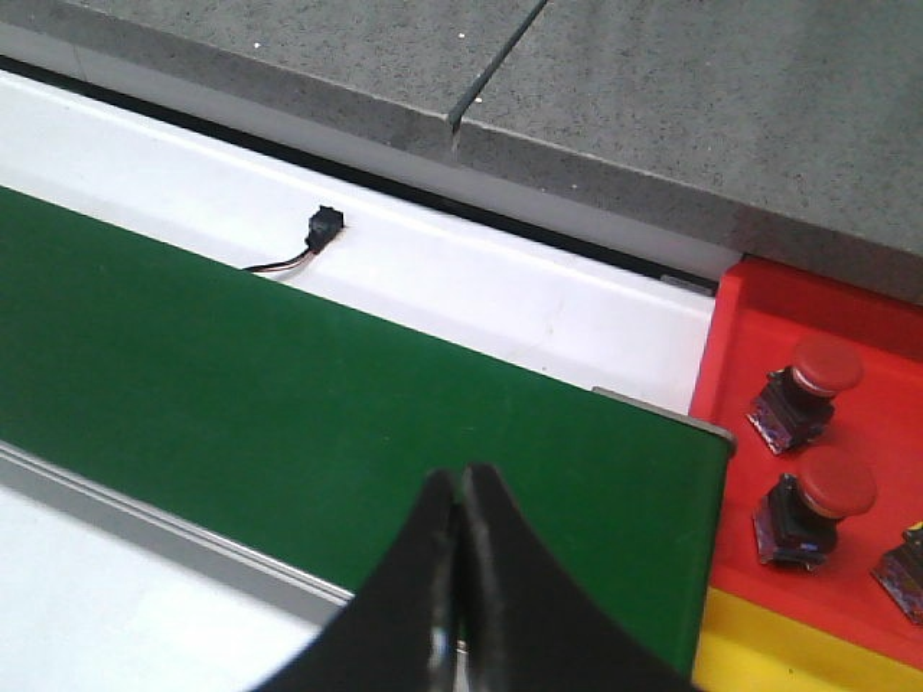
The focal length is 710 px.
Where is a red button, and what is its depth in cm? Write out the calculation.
Pixel: (838, 483)
Endpoints: (799, 482), (874, 482)
Span in the image = 874 - 799 = 75 px
Physical span ≈ 3.5 cm
Distance = focal length · physical span / span in the image = 710 · 3.5 / 75 = 33.1 cm
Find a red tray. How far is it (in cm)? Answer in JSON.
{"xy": [770, 303], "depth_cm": 50.9}
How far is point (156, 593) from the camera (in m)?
0.376
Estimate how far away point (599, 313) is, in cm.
51.6
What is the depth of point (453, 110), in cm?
50.7
